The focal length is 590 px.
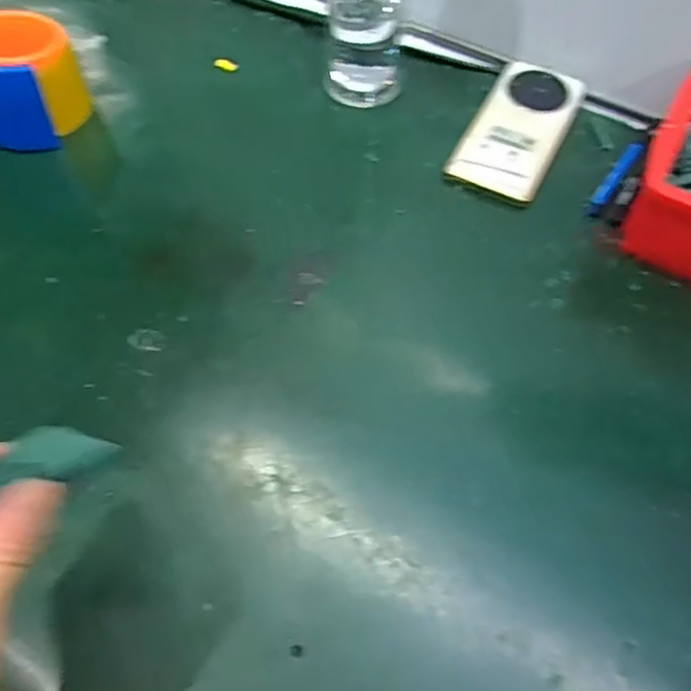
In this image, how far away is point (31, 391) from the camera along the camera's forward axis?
381mm

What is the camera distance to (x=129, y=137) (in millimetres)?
527

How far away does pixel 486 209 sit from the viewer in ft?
1.600

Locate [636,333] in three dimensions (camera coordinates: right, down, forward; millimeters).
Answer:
(210, -9, 426)

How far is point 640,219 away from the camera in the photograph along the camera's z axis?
1.514ft

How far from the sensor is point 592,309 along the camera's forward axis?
0.438m

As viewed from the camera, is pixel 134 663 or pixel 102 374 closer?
pixel 134 663

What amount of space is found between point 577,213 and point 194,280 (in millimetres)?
307

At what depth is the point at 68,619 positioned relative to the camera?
1.044ft

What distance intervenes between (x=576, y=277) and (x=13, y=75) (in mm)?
463

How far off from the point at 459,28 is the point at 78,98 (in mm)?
362

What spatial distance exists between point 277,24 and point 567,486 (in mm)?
520

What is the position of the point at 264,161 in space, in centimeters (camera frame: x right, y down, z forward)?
(-7.2, -16.4, 52.6)

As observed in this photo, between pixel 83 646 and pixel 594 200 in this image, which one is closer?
pixel 83 646

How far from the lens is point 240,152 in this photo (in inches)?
20.89

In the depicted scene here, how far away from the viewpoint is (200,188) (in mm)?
507

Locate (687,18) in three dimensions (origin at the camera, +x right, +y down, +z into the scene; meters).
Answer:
(0.286, -0.274, 0.499)

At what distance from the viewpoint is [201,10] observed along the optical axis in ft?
2.009

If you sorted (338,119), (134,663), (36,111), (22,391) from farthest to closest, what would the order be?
(338,119) → (36,111) → (22,391) → (134,663)

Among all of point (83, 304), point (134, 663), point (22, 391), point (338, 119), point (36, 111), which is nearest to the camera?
point (134, 663)

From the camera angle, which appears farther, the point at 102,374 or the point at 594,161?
the point at 594,161

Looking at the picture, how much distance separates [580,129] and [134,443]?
456 millimetres

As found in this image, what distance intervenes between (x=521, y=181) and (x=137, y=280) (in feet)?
1.034
